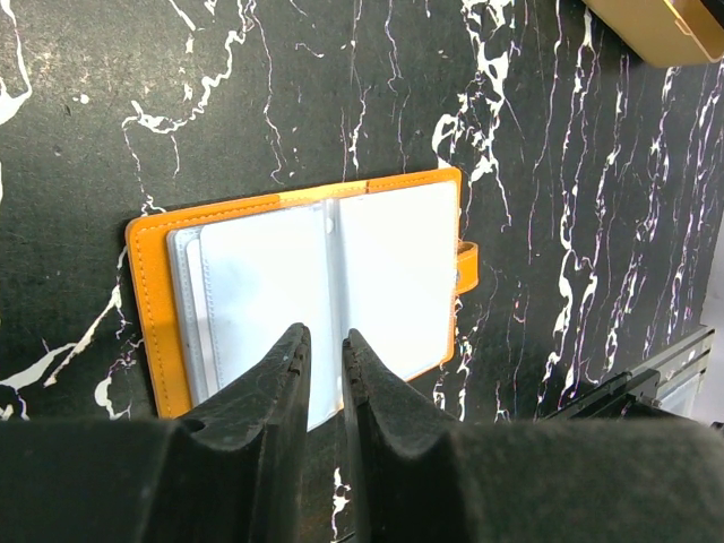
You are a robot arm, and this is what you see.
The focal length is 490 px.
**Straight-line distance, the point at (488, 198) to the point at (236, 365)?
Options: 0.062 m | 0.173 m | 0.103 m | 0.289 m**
0.173 m

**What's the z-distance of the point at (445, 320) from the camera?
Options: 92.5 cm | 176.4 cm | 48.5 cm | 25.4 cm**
25.4 cm

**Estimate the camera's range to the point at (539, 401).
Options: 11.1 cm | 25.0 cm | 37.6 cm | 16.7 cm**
37.6 cm

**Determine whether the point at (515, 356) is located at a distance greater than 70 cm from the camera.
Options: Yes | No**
No

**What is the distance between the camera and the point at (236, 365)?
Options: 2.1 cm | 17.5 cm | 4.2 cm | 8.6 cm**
17.5 cm

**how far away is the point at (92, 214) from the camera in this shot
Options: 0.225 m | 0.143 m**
0.143 m

